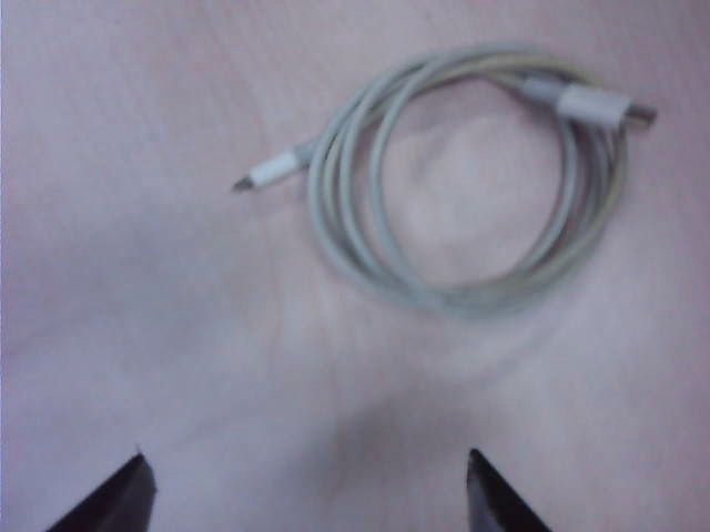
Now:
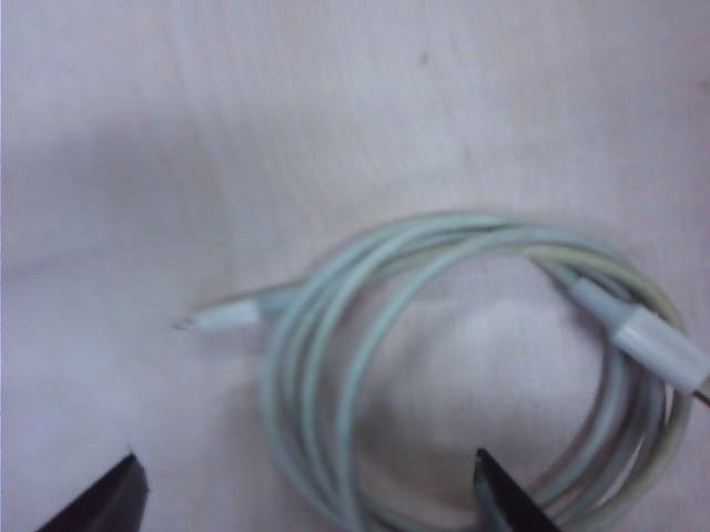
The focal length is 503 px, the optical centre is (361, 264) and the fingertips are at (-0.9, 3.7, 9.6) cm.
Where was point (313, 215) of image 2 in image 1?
[320, 86]
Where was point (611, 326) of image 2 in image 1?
[554, 103]
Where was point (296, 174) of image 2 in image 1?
[302, 59]
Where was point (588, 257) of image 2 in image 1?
[527, 58]
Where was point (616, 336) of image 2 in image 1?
[558, 109]
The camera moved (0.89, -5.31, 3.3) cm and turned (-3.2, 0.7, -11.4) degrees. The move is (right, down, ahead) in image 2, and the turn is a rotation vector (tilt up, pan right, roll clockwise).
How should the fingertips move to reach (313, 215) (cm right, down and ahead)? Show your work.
Match in image 1: (320, 86)
Lens distortion: small
Without the rotation = (320, 86) rotated by (3.2, -0.7, 11.4) degrees = (353, 48)
Shift in y = 48 - 215 = -167 px
Pixels from centre = 48 - 264 = -216 px
Depth = (focal length * move down - pixels from centre * move ahead) / shift = (503 * (-5.31) - (-216) * 3.3) / (-167) = (-2670.93 - (-712.8)) / (-167) = -1958.13 / (-167) = 11.7 cm
Right of the camera = (x - centre x) * depth / focal length = (313 - 361) * 11.7 / 503 = -1.1 cm
Down from the camera = (y - centre y) * depth / focal length = (215 - 264) * 11.7 / 503 = -1.1 cm
From the fingertips = (right, down, depth) - fingertips = (-1.1, -1.1, 11.7) - (-0.9, 3.7, 9.6) = (-0.2, -4.8, 2.1) cm
Between the fingers? no
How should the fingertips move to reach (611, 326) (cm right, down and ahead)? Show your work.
Match in image 1: (554, 103)
Lens distortion: small
Without the rotation = (554, 103) rotated by (3.2, -0.7, 11.4) degrees = (581, 114)
Shift in y = 114 - 326 = -212 px
Pixels from centre = 114 - 264 = -150 px
Depth = (focal length * move down - pixels from centre * move ahead) / shift = (503 * (-5.31) - (-150) * 3.3) / (-212) = (-2670.93 - (-495)) / (-212) = -2175.93 / (-212) = 10.3 cm
Right of the camera = (x - centre x) * depth / focal length = (611 - 361) * 10.3 / 503 = 5.1 cm
Down from the camera = (y - centre y) * depth / focal length = (326 - 264) * 10.3 / 503 = 1.3 cm
From the fingertips = (right, down, depth) - fingertips = (5.1, 1.3, 10.3) - (-0.9, 3.7, 9.6) = (6.0, -2.4, 0.7) cm
Between the fingers? no
